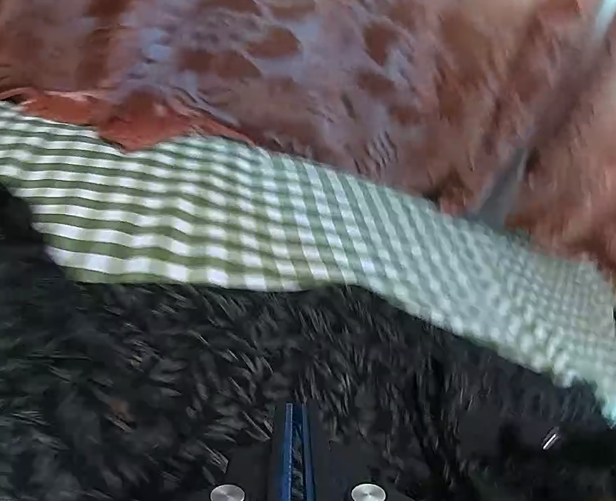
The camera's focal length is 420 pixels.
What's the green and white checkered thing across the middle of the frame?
a piece of gingham fabric
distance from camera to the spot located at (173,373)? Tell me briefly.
Around 21.0 centimetres.
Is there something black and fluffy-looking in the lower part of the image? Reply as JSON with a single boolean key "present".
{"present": true}
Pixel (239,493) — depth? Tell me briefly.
It's about 7.4 centimetres away.
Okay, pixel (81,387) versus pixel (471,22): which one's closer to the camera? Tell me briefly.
Pixel (81,387) is nearer the lens.
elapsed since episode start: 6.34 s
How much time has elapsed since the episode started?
6.34 s have elapsed since the episode started.
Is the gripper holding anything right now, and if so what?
I can't see anything held in the gripper.
